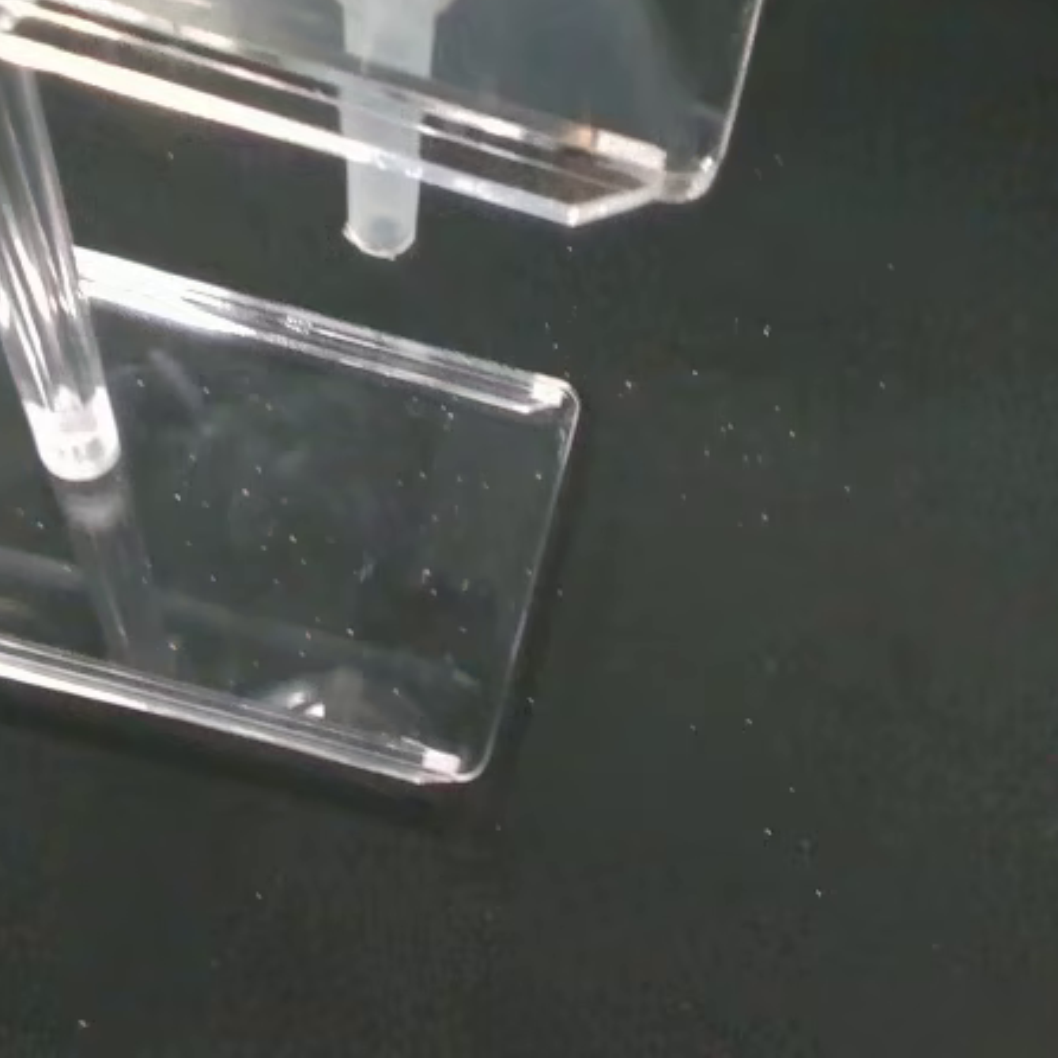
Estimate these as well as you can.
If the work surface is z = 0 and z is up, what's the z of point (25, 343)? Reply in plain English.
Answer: Its height is 5.4cm.
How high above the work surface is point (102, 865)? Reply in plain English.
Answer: It's 0.0cm up.
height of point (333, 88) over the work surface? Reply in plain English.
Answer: It's 17.6cm up.
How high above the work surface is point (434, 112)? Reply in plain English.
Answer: It's 17.7cm up.
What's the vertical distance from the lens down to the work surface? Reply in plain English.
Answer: It's 28.2cm up.
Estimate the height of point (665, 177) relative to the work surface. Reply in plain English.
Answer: It's 17.8cm up.
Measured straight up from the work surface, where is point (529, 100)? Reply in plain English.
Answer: Its height is 17.8cm.
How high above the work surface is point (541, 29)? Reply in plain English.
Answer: Its height is 17.9cm.
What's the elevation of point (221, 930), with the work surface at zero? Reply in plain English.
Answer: Its height is 0.0cm.
